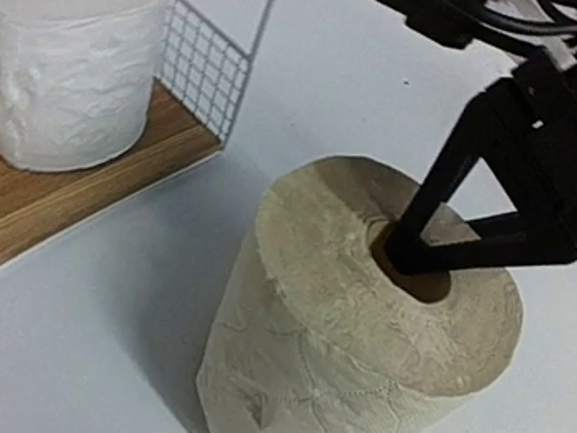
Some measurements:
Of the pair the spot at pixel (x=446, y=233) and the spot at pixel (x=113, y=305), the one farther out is the spot at pixel (x=113, y=305).
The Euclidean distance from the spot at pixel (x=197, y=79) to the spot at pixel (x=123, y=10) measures 16 centimetres.
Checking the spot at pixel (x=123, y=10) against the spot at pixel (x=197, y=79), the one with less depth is the spot at pixel (x=123, y=10).
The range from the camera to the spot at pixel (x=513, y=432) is 31 centimetres.
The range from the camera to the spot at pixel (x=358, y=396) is 18 centimetres.
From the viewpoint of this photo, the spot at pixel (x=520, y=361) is 34 centimetres away.
